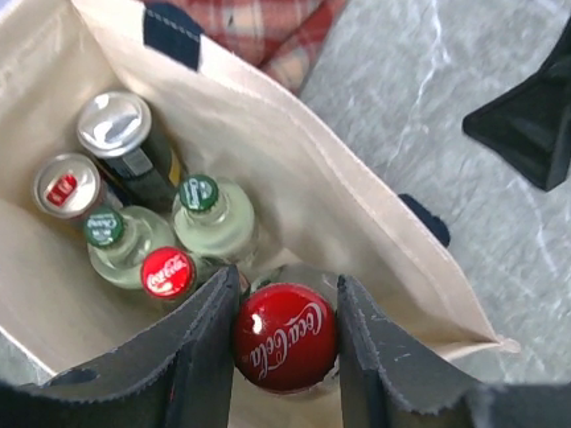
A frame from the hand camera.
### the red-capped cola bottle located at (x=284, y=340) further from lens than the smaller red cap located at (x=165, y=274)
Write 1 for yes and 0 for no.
0

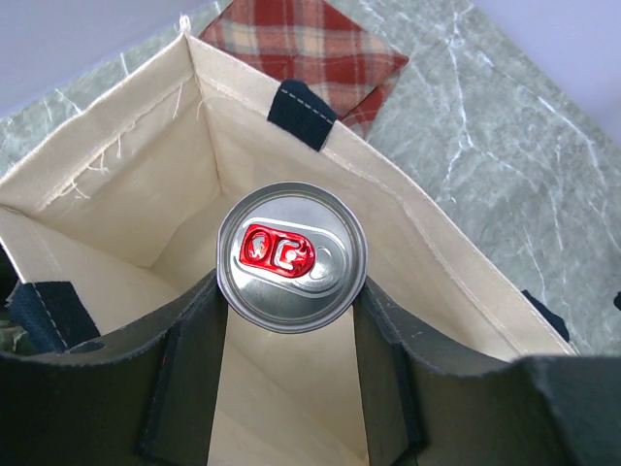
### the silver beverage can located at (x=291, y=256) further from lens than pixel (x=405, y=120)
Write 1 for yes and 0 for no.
0

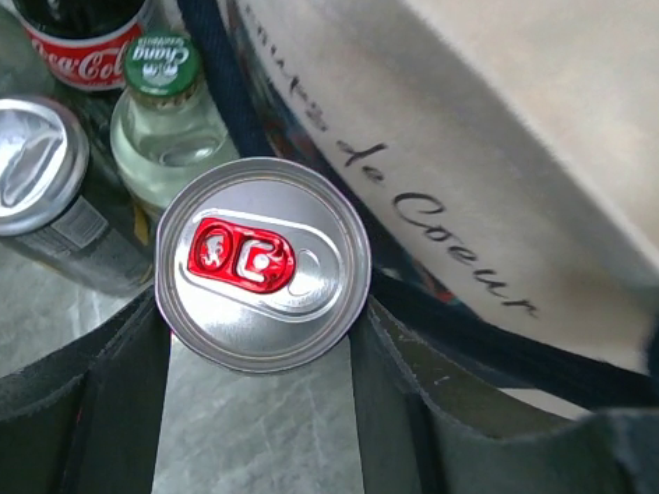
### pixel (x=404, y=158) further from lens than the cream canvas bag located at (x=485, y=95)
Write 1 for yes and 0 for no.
1

